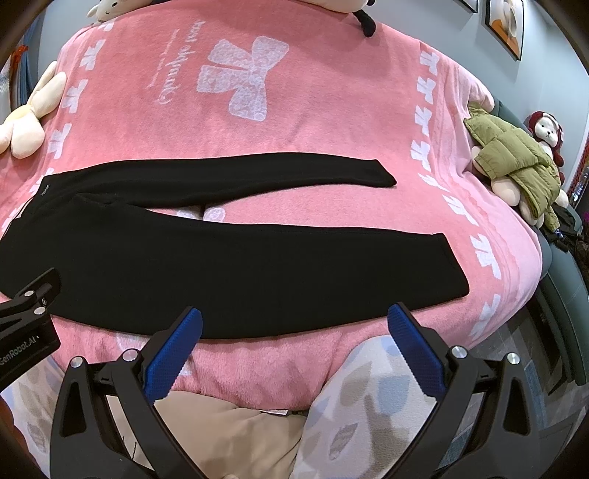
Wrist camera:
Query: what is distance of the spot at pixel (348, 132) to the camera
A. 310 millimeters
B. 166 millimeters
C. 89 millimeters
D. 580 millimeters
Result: D
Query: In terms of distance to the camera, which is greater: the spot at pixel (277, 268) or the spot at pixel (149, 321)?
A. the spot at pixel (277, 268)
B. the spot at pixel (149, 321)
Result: A
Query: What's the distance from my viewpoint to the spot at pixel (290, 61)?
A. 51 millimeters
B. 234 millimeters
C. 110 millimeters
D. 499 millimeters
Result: D
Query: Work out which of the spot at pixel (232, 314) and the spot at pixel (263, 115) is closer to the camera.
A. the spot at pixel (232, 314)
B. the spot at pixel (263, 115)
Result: A
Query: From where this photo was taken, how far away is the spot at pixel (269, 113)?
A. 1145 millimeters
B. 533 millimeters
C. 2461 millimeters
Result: B
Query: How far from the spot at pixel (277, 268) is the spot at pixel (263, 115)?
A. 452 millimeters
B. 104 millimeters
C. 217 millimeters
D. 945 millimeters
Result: A
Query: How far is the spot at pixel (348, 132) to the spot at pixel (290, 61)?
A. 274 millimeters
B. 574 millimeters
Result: A
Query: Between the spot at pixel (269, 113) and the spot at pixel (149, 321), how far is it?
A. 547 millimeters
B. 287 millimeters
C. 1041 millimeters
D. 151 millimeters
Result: A
